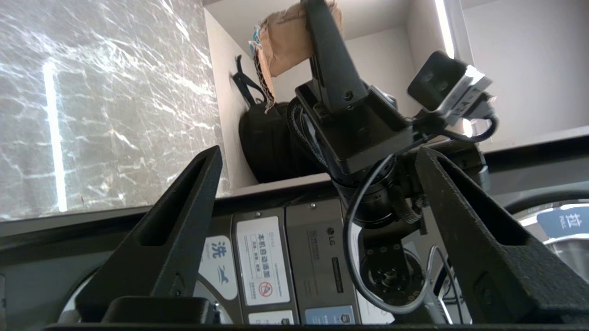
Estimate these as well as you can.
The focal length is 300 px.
What's farther from the viewpoint: the point at (330, 133) or the point at (183, 127)? The point at (183, 127).
Is the point at (518, 153) set back farther from the camera than the point at (52, 139)? Reply YES or NO. YES.
What depth would a depth sensor at the camera report for the point at (363, 64), in inches? Approx. 40.5 inches.
